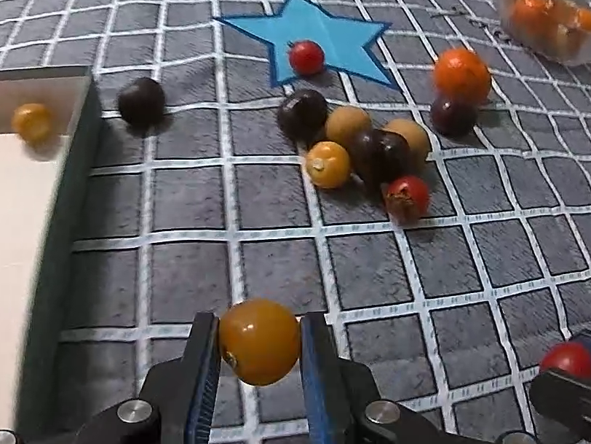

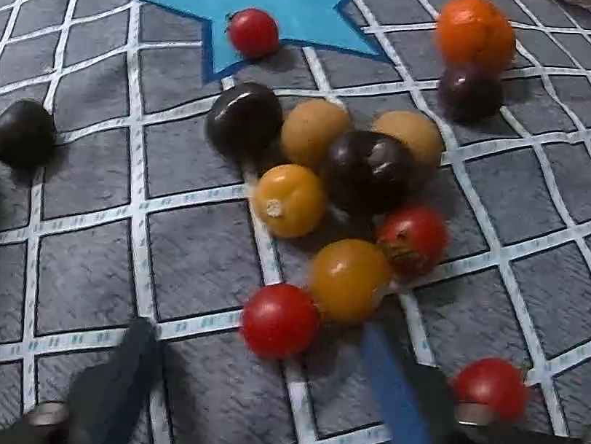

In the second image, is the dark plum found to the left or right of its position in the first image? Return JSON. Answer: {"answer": "right"}
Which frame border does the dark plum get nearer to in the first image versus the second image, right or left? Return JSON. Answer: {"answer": "left"}
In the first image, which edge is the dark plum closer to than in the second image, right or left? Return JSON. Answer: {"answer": "left"}
